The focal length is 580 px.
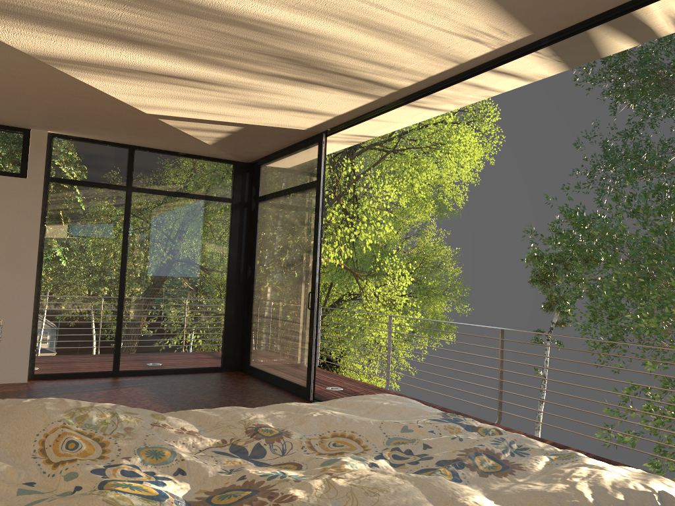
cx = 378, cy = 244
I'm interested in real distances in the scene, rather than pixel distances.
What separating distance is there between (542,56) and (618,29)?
50 cm

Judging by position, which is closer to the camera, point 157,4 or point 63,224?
point 157,4

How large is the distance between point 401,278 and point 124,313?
6011 millimetres

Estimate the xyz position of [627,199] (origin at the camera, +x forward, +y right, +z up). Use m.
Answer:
(9.65, 4.12, 0.73)

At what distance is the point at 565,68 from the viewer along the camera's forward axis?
399 centimetres

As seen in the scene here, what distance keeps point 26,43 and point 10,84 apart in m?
1.15

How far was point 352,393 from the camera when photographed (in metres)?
5.77

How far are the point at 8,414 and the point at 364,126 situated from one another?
165 inches

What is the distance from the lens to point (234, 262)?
6.89 metres

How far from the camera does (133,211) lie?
631 centimetres

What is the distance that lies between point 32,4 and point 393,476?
2.19 meters

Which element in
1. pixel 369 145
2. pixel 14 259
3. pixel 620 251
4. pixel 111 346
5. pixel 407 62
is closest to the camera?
pixel 407 62

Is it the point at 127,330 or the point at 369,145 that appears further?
the point at 369,145

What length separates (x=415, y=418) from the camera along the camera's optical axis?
2.20 meters

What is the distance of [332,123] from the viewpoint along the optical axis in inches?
201

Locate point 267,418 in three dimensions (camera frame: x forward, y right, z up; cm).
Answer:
(202, -39, -60)

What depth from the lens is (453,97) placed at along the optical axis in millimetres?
4536

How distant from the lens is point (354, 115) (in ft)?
15.9

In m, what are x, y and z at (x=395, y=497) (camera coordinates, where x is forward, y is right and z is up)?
(1.26, 0.04, -0.55)

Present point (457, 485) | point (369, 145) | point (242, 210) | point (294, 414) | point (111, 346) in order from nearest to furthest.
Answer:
point (457, 485)
point (294, 414)
point (111, 346)
point (242, 210)
point (369, 145)

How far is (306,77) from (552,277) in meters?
21.7

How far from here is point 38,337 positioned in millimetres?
5793

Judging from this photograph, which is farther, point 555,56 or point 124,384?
point 124,384
